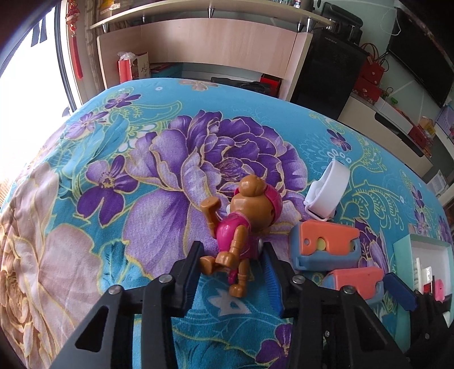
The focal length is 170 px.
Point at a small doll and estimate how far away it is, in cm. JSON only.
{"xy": [256, 204], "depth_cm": 11.3}
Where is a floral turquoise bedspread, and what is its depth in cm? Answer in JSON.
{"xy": [103, 209], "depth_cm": 12.3}
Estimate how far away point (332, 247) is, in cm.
11.8
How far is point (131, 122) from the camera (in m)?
0.19
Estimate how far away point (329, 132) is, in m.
0.23
